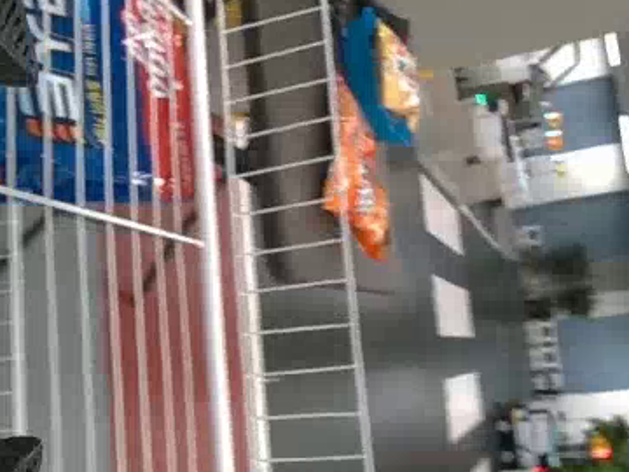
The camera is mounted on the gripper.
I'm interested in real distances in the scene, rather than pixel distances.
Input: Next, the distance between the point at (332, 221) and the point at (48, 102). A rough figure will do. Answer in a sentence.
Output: Measured point to point, the point at (332, 221) and the point at (48, 102) are 88 cm apart.
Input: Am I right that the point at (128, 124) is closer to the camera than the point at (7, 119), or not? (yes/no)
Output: no
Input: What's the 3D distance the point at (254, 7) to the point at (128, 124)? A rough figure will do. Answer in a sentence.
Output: The point at (254, 7) and the point at (128, 124) are 74 cm apart.
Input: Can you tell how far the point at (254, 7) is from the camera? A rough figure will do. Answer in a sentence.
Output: From where the picture was taken, the point at (254, 7) is about 112 cm away.
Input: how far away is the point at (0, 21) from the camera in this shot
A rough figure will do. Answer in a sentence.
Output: Looking through the camera, the point at (0, 21) is about 14 cm away.
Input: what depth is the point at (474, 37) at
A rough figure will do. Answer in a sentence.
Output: Seen from the camera, the point at (474, 37) lies at a depth of 196 cm.
